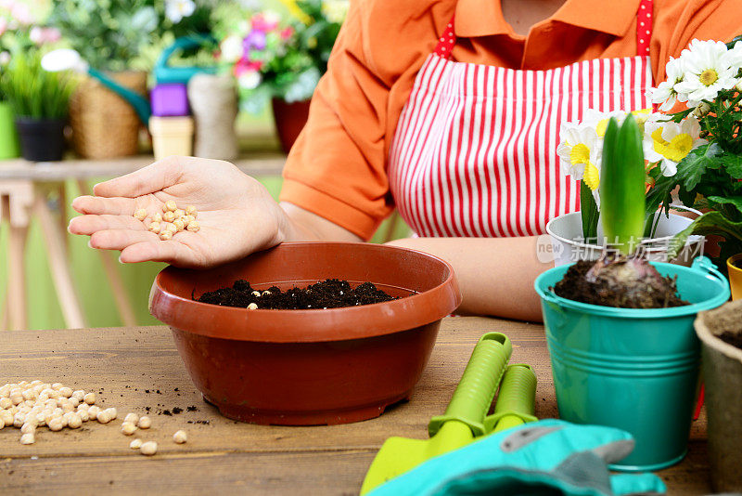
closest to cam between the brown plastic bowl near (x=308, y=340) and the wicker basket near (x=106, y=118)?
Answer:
The brown plastic bowl is in front.
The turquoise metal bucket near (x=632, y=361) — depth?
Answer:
The turquoise metal bucket near (x=632, y=361) sits about 78.8 cm away.
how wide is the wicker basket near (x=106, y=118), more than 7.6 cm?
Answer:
Yep
